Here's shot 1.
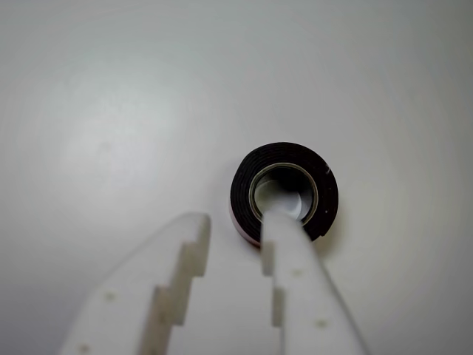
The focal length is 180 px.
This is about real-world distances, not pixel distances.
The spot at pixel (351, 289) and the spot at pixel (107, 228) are 25.2 cm apart.
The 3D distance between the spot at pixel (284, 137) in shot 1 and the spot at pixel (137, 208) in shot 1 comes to 17.3 cm.
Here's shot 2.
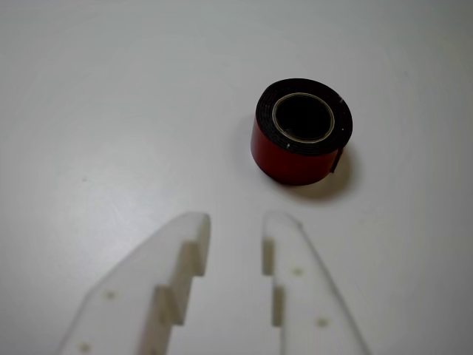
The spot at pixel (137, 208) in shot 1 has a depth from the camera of 19.1 cm.
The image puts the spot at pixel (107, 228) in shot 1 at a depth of 18.9 cm.
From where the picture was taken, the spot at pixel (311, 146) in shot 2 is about 21.6 cm away.
